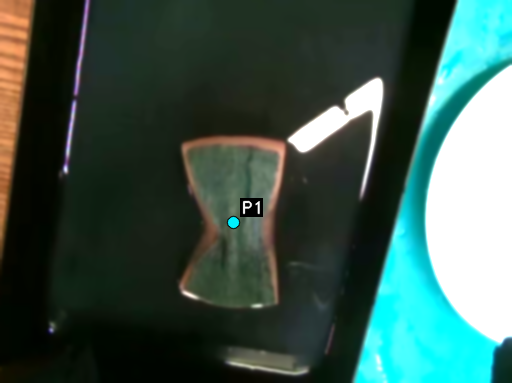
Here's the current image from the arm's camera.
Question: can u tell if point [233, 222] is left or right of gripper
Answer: left

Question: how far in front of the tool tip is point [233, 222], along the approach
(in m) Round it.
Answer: 0.12

